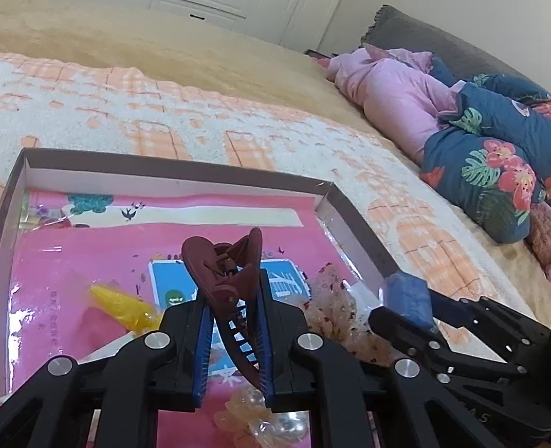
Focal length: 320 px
Depth of the surface at (456, 176) from the viewer?
Around 65 centimetres.
How far off is the surface at (302, 286) from whoever took this picture?
Around 25 centimetres.
Depth to the surface at (184, 6), please.
Around 198 centimetres.
Checking: how far is the surface at (445, 241) from my camera right now?
Around 47 centimetres.
Find the depth of the surface at (105, 398).
Around 5 centimetres.
what is distance of the surface at (249, 387) to the camera
Around 14 centimetres.
